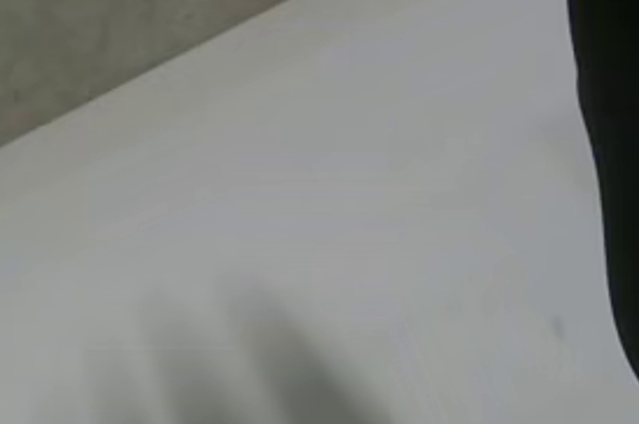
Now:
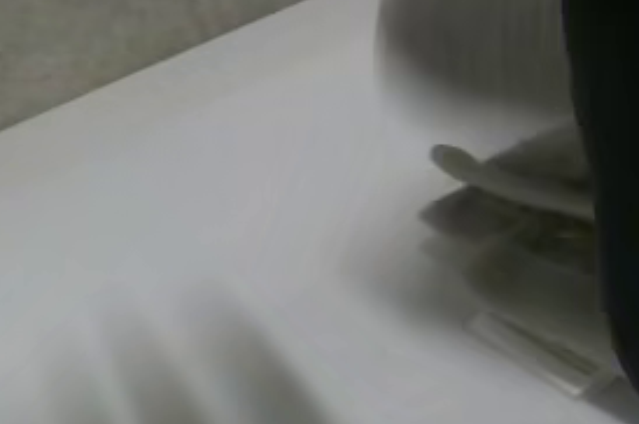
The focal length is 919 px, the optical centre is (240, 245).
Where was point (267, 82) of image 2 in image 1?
[410, 2]
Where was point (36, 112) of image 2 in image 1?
[181, 52]
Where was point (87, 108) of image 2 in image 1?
[232, 42]
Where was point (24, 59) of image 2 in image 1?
[169, 1]
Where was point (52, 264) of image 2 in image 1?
[234, 172]
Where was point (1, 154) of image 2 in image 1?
[156, 90]
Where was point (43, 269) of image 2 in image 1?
[225, 177]
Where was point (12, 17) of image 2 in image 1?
out of view
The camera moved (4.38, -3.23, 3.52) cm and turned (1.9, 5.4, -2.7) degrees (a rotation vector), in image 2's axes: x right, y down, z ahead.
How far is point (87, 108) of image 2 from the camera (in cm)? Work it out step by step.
Same point in image 1: (232, 42)
Lens distortion: small
With the camera's turn undone = (232, 42) rotated by (-1.9, -5.4, 2.7) degrees = (154, 71)
Parallax in x = 154 - 87 = 67 px
Pixels from centre = 154 - 240 = -86 px
Depth = (focal length * move right - pixels from centre * move ahead) / parallax = (919 * 4.38 - (-86) * 3.52) / 67 = (4025.22 - (-302.72)) / 67 = 4327.94 / 67 = 64.6 cm
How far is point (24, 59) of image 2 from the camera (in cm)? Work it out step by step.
Same point in image 1: (169, 1)
Lens distortion: small
With the camera's turn undone = (169, 1) rotated by (-1.9, -5.4, 2.7) degrees = (93, 26)
Parallax in x = 93 - 24 = 69 px
Pixels from centre = 93 - 240 = -147 px
Depth = (focal length * move right - pixels from centre * move ahead) / parallax = (919 * 4.38 - (-147) * 3.52) / 69 = (4025.22 - (-517.44)) / 69 = 4542.66 / 69 = 65.8 cm
